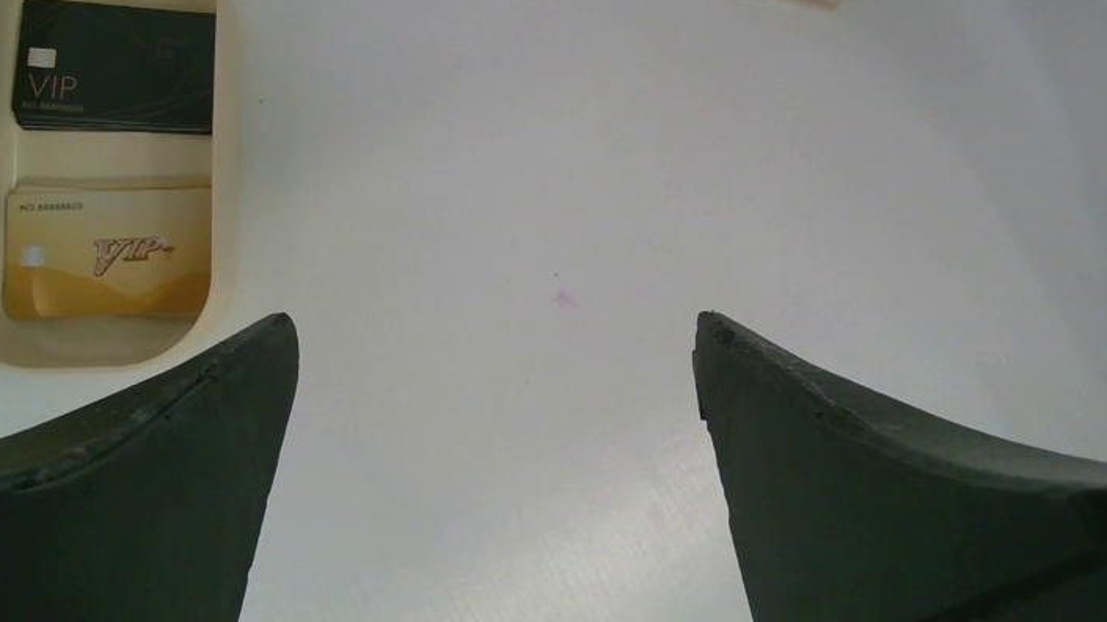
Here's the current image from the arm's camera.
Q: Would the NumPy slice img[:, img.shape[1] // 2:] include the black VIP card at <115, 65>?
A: no
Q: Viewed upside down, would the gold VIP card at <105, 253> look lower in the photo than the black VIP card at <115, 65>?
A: no
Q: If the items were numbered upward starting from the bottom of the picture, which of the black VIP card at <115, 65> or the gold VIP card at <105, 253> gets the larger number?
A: the black VIP card
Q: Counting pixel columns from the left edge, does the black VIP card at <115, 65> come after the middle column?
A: no
